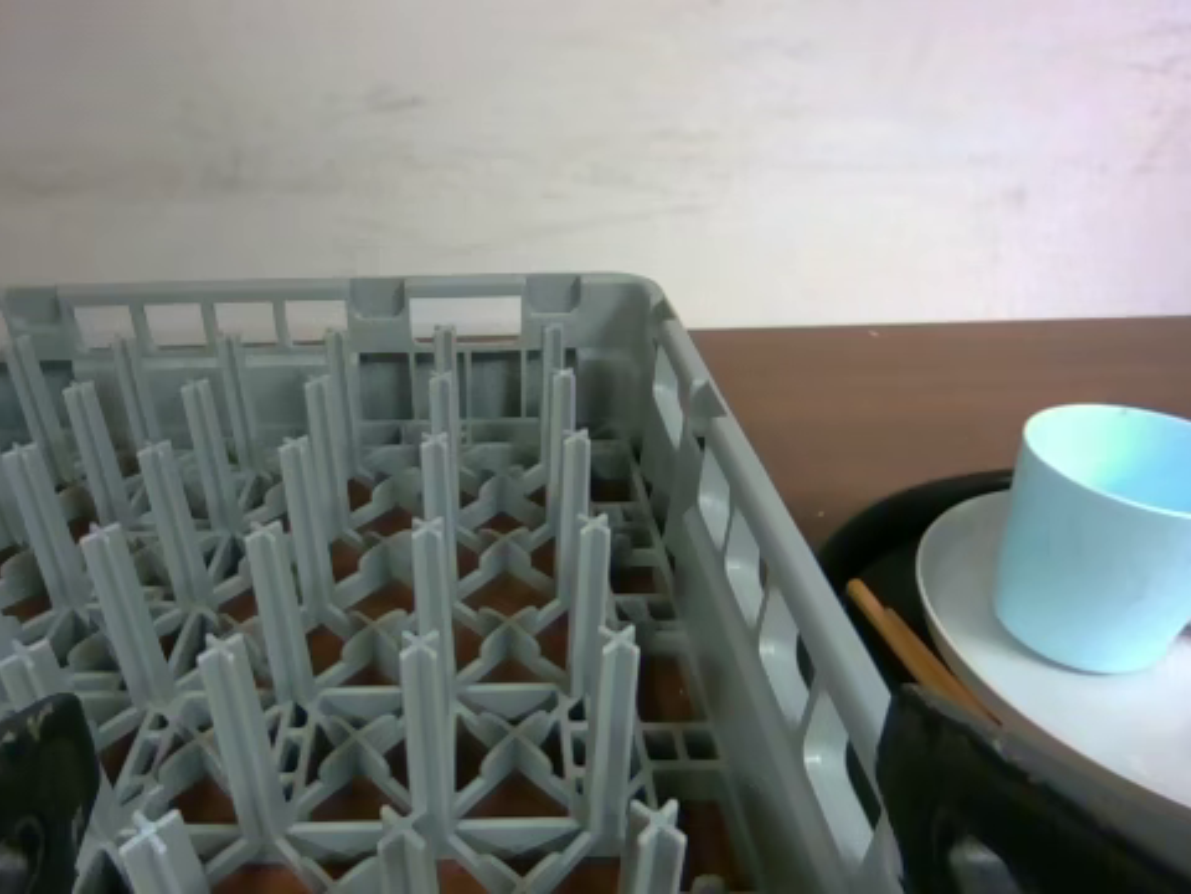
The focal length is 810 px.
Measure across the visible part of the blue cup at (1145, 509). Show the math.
Actual span: about 10.2 cm
Endpoints: (1113, 671), (1164, 415)
Span in the image = sqrt((1164 - 1113)^2 + (671 - 415)^2) = 261 px
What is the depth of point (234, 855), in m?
0.246
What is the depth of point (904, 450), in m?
0.471
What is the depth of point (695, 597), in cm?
30.7
